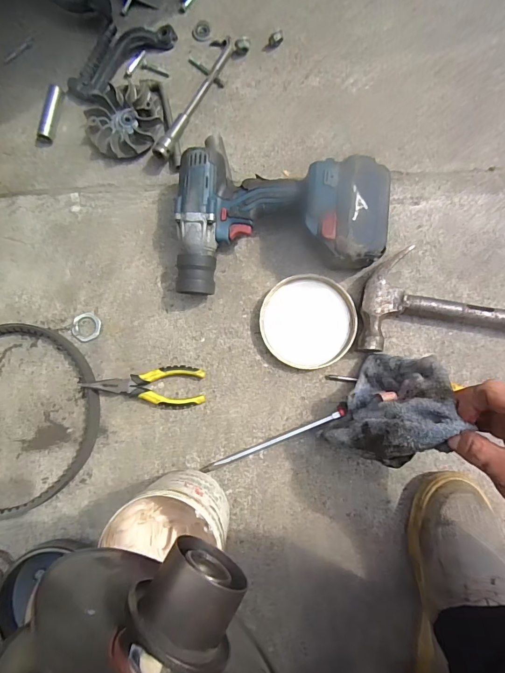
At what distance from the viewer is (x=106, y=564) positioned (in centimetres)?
22.8

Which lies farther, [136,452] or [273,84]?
[273,84]

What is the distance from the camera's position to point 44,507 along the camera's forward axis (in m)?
0.48

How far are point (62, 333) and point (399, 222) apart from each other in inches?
19.00

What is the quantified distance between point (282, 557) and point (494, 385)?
32.4 cm

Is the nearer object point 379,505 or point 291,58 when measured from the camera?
point 379,505

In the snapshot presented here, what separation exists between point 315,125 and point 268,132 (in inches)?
2.66

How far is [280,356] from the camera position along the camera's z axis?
483mm

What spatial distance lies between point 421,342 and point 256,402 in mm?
231

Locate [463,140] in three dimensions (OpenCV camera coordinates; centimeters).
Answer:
(29.4, -27.3, 52.0)

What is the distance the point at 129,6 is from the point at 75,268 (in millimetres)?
405

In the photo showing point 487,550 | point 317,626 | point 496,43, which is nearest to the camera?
point 487,550

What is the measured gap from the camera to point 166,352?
0.50 m

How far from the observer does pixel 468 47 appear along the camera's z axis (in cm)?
53.4

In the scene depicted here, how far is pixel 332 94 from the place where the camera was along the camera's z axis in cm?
52.8

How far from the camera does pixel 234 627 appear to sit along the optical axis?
236 millimetres

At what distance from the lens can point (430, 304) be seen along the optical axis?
46.7cm

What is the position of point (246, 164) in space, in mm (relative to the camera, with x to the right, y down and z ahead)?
(-9, -242, 527)

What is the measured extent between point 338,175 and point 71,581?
0.44 meters

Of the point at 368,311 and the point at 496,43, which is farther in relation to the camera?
the point at 496,43

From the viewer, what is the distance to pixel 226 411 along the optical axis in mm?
490

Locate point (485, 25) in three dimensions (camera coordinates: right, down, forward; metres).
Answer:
(0.333, -0.445, 0.535)

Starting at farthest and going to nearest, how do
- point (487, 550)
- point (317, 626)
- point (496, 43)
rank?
point (496, 43)
point (317, 626)
point (487, 550)
